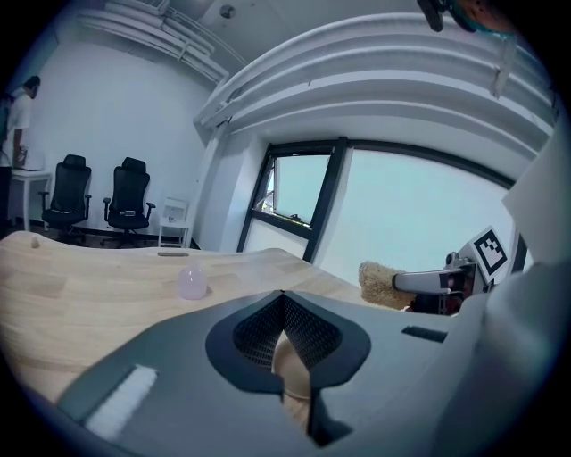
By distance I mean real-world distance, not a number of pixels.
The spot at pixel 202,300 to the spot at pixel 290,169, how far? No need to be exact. 158 centimeters
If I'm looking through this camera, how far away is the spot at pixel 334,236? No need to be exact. 108 centimeters
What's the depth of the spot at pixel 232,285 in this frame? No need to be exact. 39 centimeters
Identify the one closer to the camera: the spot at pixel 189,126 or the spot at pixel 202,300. The spot at pixel 202,300
